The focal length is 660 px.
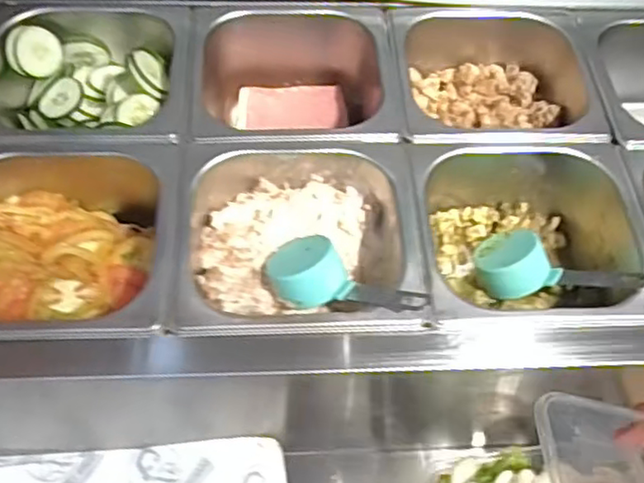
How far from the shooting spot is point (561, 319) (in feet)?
1.535

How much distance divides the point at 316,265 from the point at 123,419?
20.6 centimetres

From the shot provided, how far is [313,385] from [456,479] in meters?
0.196

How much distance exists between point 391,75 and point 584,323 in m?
0.257

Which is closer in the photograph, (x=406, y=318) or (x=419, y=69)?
(x=406, y=318)

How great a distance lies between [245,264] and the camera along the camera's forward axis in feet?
1.666

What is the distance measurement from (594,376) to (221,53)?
459 mm

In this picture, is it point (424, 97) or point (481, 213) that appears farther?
point (424, 97)

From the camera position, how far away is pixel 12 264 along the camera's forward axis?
1.561 ft

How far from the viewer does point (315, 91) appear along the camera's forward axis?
650 mm

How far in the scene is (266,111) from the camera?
0.631m

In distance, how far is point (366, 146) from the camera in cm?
53.3

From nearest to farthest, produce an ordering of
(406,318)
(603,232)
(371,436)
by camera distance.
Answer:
1. (406,318)
2. (603,232)
3. (371,436)

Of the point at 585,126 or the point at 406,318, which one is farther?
the point at 585,126

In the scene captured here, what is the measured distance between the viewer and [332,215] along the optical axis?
0.536m

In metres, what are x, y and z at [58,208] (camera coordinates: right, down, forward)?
(-0.218, -0.027, 0.540)

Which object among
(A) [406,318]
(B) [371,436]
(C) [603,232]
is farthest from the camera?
(B) [371,436]

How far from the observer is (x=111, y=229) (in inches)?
20.72

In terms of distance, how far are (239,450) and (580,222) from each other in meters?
0.341

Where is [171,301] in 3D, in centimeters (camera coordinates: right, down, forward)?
(-10.4, 4.2, 45.4)

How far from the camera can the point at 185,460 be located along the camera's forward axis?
514 mm

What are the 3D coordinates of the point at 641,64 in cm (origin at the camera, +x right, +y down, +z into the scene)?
(33.8, -18.7, 69.6)

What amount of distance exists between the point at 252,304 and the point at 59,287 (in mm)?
141
